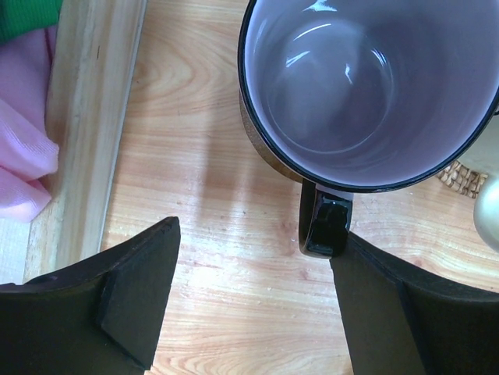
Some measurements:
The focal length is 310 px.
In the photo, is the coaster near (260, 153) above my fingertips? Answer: Yes.
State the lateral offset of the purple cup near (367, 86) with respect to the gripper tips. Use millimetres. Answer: Right 66 mm.
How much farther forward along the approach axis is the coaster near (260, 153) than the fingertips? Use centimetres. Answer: 6.1 cm.
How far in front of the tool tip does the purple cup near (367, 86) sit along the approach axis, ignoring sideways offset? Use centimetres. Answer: 8.1 cm.
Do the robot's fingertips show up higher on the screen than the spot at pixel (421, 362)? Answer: Yes.
